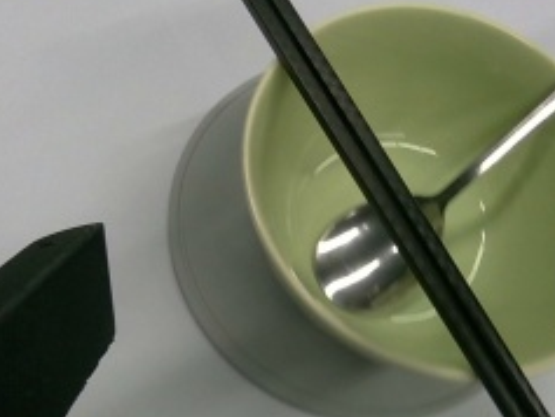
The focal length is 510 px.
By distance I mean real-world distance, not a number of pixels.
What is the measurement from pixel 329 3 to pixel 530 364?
19.8 cm

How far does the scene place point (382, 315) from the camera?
18.1cm

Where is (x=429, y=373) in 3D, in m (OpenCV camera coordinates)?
(0.038, 0.041, 0.124)

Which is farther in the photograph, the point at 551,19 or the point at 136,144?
the point at 551,19

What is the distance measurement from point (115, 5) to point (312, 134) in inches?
4.91

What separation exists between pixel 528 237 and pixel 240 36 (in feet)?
0.513

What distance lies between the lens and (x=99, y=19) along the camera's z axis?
23.9cm

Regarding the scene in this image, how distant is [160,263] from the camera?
19.8 cm

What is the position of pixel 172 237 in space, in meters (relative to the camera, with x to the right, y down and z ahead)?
(-0.041, 0.011, 0.200)

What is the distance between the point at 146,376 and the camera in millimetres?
182

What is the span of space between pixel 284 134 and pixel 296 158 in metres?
0.016

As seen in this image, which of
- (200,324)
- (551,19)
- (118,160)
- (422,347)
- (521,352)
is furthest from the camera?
(551,19)

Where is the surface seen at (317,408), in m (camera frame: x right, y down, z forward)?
(0.014, 0.072, 0.181)

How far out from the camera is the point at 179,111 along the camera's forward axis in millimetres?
225

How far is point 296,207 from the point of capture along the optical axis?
19.3 centimetres

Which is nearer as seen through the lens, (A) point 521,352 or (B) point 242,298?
(A) point 521,352

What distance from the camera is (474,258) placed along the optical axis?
0.199 metres

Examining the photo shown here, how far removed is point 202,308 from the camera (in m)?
0.189

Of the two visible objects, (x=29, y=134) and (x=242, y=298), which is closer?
(x=242, y=298)

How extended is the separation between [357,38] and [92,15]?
136mm

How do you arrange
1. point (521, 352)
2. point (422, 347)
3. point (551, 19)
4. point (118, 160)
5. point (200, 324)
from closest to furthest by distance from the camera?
point (521, 352), point (422, 347), point (200, 324), point (118, 160), point (551, 19)

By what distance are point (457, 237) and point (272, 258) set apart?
4.00 inches

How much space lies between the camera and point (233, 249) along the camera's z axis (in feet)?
0.651
